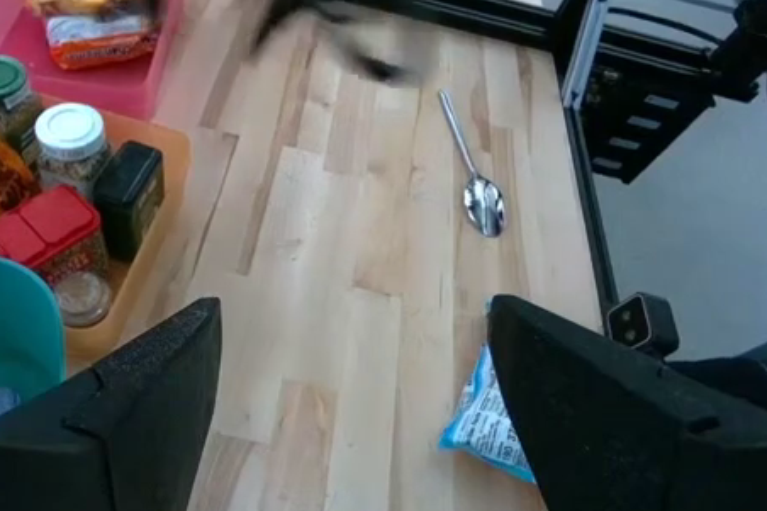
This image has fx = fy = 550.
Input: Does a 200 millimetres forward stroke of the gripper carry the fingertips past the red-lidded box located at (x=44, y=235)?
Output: no
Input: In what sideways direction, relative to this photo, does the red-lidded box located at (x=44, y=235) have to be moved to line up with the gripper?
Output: right
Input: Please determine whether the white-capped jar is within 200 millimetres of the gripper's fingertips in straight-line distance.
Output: no
